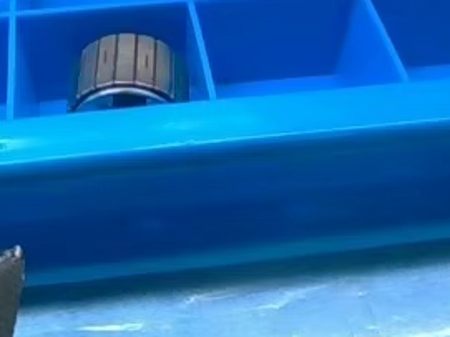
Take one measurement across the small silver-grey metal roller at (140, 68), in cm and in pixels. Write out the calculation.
Real span ~ 3.0 cm
Edges: (79, 74), (183, 65)
Span in pixels = sqrt((183 - 79)**2 + (74 - 65)**2) = 104 px
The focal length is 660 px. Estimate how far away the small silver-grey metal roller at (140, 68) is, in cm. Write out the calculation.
Depth = focal length * real span / span in pixels = 660 * 3.0 / 104 = 19.0 cm
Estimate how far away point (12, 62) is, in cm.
17.9
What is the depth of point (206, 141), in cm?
13.4
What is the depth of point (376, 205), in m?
0.167
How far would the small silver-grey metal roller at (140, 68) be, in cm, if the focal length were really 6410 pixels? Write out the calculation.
Depth = focal length * real span / span in pixels = 6410 * 3.0 / 104 = 184.9 cm
